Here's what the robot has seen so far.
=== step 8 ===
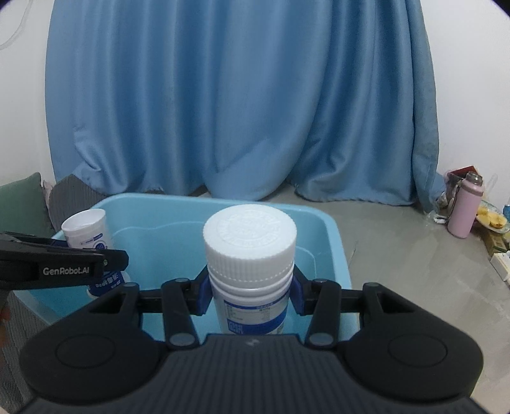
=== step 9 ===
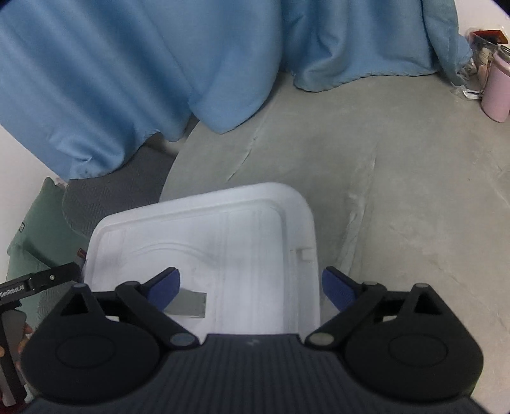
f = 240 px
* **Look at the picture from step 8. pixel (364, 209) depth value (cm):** 67.8
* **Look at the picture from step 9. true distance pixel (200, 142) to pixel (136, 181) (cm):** 32.9
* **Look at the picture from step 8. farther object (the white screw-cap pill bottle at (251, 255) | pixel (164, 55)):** pixel (164, 55)
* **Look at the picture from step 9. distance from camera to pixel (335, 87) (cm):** 52.3
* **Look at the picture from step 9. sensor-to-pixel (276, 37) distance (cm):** 39.5
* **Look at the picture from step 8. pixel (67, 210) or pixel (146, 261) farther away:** pixel (67, 210)
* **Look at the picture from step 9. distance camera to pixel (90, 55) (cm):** 44.6
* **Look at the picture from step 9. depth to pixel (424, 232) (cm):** 30.6
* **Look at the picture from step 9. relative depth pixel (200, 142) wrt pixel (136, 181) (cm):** -16.5
